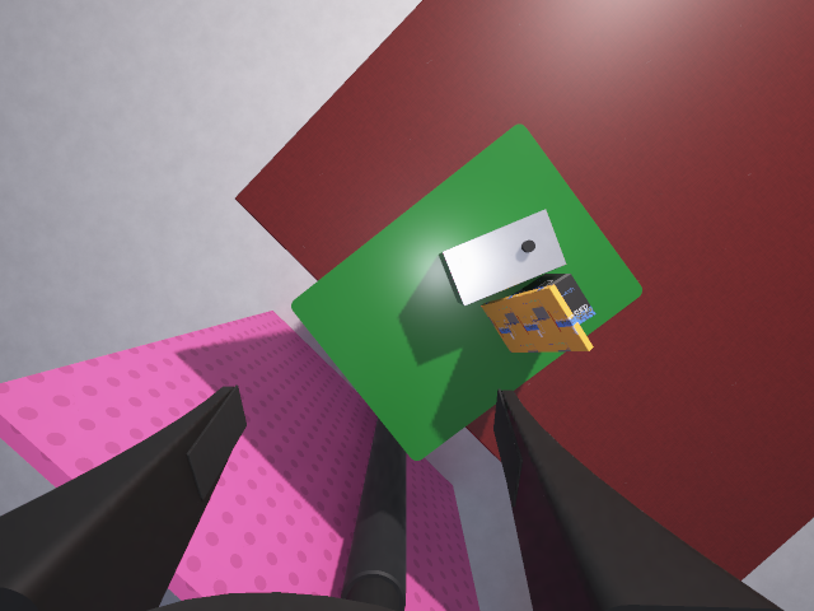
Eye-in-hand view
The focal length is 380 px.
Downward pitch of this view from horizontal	85°
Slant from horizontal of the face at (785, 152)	0°
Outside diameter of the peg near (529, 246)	1.4 cm
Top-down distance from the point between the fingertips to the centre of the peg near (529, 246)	16.7 cm
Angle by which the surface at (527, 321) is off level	68°
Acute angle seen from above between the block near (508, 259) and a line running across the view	22°
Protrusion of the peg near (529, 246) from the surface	0.8 cm
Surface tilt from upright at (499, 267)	90°
